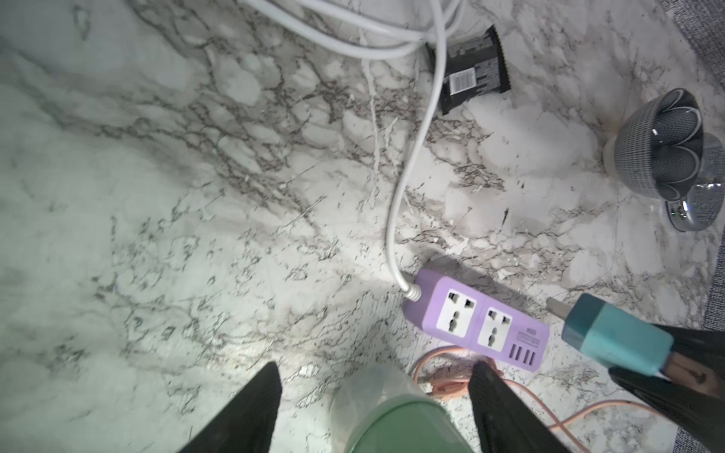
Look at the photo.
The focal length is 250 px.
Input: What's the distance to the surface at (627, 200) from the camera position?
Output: About 34.8 centimetres.
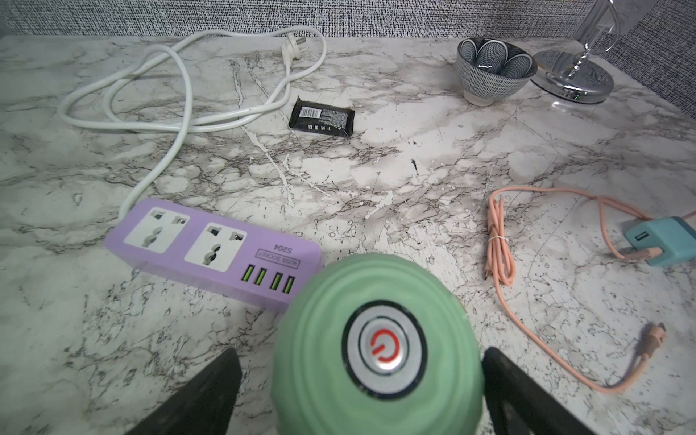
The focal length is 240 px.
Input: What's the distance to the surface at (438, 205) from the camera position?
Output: About 26.1 centimetres.
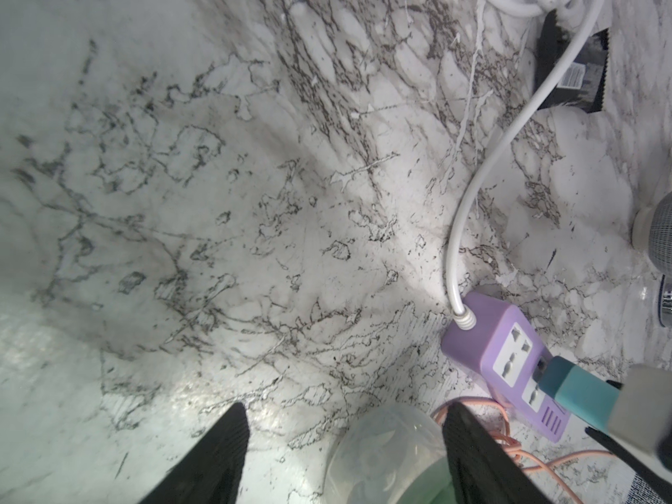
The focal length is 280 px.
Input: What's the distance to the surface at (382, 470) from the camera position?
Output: About 13.4 centimetres.
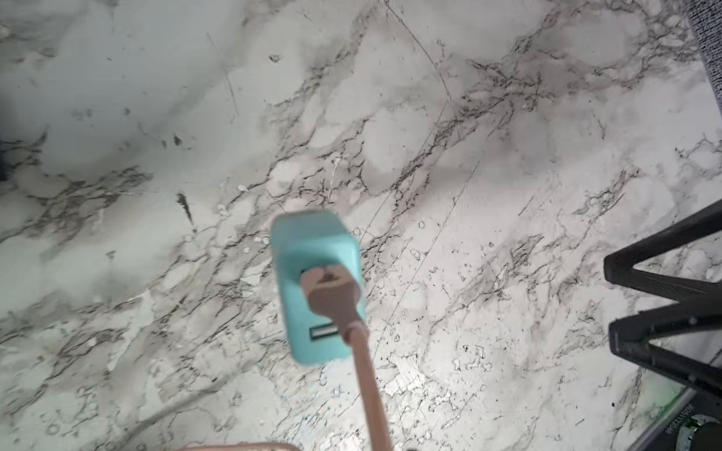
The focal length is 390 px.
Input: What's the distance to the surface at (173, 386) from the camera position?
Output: About 24.4 centimetres.
